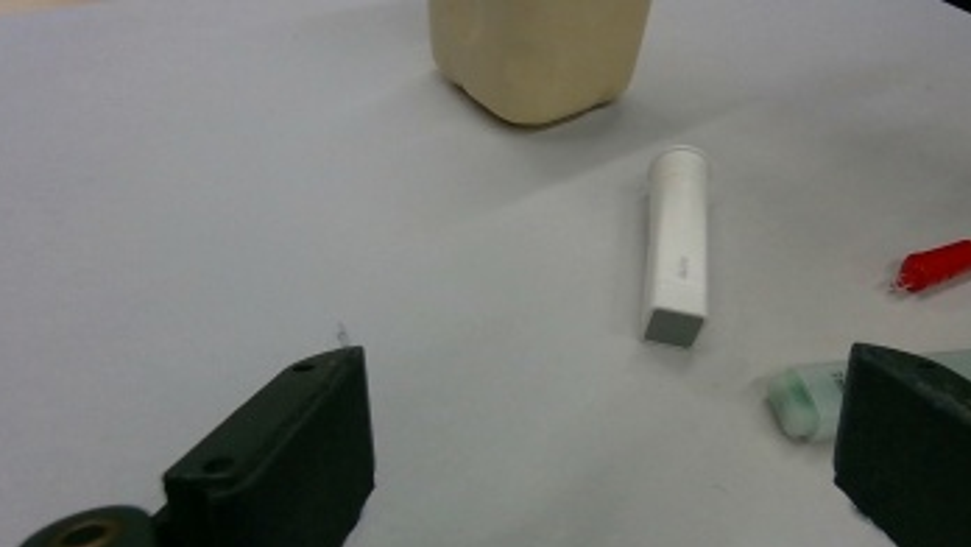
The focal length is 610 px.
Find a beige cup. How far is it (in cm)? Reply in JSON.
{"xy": [539, 54], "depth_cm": 25.2}
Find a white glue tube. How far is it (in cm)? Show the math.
Position in the image: (673, 280)
Opposite edges: (647, 246), (703, 247)
Apparent size = sqrt((703 - 647)^2 + (247 - 246)^2) = 56 px
Physical size ≈ 2.0 cm
Distance from the camera = focal length * physical size / apparent size = 610 * 2.0 / 56 = 21.8 cm
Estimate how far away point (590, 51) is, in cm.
26.7
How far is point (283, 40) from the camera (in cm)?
31.6
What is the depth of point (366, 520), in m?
0.160
